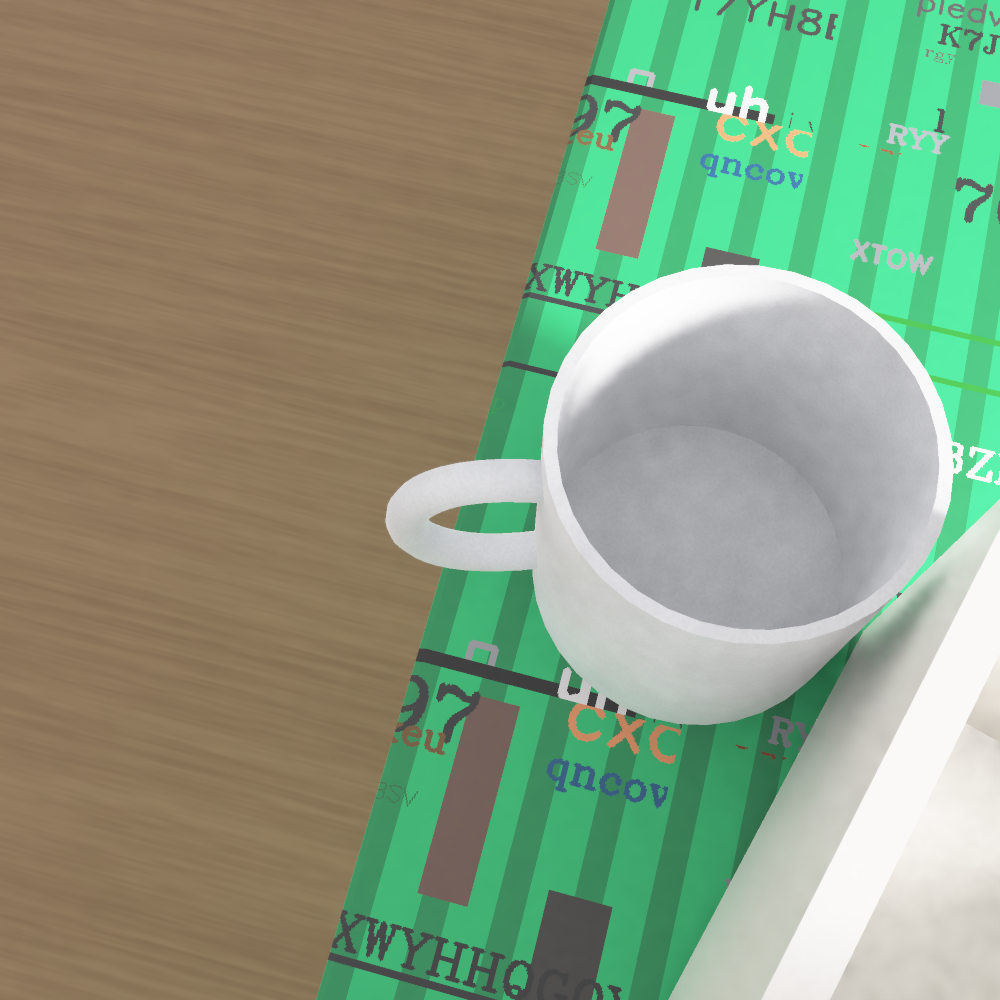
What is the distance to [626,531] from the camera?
36.9 cm

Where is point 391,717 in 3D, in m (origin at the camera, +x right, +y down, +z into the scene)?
(-0.083, 0.167, 1.023)

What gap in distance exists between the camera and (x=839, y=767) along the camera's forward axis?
0.272 m

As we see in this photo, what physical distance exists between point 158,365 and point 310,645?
279mm

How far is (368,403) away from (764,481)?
0.765m

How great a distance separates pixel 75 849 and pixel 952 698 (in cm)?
87.9

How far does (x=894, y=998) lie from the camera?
1.074ft

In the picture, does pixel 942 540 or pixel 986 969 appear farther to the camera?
pixel 942 540

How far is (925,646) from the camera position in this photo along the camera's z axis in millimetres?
253

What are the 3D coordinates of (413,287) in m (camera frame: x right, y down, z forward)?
(-0.075, -0.183, 1.150)

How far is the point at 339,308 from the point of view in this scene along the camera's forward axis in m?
1.143

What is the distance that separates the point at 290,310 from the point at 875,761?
3.154 feet

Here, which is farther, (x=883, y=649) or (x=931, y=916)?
(x=931, y=916)

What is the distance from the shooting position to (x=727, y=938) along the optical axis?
0.954 ft

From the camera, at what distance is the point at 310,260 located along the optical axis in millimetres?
1159

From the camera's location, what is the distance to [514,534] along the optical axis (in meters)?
0.347

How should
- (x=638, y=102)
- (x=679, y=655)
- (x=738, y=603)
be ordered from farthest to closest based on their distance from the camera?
(x=638, y=102)
(x=738, y=603)
(x=679, y=655)
